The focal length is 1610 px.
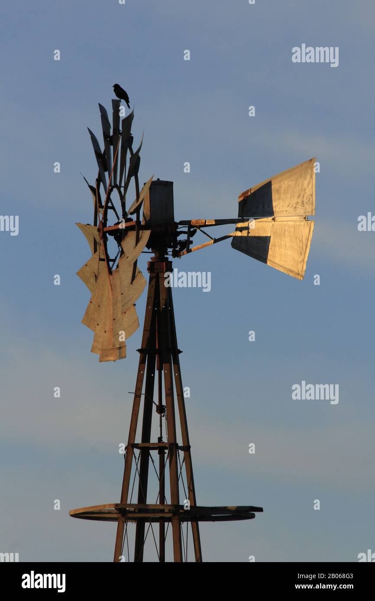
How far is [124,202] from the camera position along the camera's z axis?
5103 cm

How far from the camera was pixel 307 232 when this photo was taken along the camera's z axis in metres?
49.6

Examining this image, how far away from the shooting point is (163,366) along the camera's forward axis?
50.6 meters

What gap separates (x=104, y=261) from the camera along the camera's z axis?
166 feet

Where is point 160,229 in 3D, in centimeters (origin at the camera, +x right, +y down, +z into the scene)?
(-84, -225, 5084)

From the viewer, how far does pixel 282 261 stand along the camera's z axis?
1980 inches

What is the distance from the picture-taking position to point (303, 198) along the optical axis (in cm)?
4981

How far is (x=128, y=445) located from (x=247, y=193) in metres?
8.95

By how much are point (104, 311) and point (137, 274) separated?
75.1 inches

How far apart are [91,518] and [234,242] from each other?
32.3 feet

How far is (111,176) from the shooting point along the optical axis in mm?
51312

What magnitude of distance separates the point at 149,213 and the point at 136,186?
37.6 inches

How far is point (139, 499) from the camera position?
50.3 metres

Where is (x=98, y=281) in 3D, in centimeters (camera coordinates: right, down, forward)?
(-282, -59, 5066)

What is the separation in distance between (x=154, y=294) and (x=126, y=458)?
5.33 m

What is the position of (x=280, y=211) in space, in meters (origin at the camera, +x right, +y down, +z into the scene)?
(2.93, -2.80, 50.53)

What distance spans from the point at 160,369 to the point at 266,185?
6.76 meters

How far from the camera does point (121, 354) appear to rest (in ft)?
159
